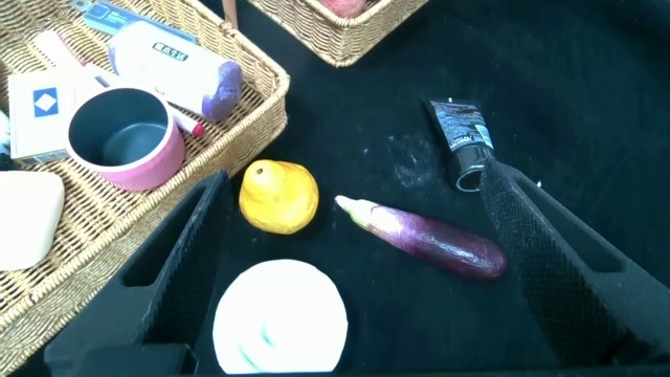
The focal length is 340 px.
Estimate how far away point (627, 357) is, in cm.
6.4
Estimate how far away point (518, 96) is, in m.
0.44
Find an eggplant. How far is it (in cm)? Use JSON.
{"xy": [429, 239], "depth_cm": 31.4}
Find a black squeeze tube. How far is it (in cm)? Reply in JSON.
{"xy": [459, 125], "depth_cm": 37.6}
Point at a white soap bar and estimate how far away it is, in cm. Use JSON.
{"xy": [31, 189], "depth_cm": 29.2}
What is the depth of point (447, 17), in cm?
48.8
